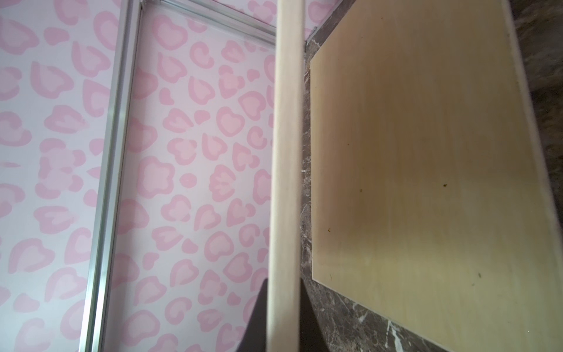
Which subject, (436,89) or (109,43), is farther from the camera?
(109,43)

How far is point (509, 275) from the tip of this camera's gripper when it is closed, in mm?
185

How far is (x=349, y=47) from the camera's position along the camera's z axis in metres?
0.342

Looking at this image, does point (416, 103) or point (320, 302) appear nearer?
point (416, 103)

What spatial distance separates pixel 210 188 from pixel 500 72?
0.497 m

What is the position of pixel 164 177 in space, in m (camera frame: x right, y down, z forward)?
(-0.265, 0.002, 0.453)

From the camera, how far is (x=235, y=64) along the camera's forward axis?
512mm

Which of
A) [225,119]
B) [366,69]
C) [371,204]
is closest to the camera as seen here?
[371,204]

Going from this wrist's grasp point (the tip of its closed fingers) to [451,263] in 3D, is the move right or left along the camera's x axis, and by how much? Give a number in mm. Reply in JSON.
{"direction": "right", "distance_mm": 159}

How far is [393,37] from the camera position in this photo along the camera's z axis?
10.31 inches

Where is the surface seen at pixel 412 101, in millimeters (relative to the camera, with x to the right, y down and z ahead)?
(158, -84, 234)

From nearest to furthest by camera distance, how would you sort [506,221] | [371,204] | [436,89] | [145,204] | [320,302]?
[506,221]
[436,89]
[371,204]
[320,302]
[145,204]

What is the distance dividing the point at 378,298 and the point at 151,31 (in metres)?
0.635

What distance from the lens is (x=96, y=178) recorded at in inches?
16.00

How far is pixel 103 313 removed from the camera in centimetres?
38.0

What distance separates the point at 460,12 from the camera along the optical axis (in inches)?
7.79

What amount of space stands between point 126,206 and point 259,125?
0.355m

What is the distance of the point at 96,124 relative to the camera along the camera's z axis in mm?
405

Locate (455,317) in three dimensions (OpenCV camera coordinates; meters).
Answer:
(0.158, 0.118, 0.176)

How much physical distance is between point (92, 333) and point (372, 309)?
0.506 meters

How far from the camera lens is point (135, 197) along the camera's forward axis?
43.2 centimetres

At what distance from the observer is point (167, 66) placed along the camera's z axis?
0.453 m

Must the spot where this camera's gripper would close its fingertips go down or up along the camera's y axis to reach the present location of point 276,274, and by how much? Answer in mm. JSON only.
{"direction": "up", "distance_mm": 26}

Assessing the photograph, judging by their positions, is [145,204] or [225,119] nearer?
[145,204]

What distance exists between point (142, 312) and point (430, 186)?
58.5cm

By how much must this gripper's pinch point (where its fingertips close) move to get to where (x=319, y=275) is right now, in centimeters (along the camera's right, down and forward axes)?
(7.3, 11.8, 26.8)

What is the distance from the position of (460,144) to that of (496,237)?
0.265ft
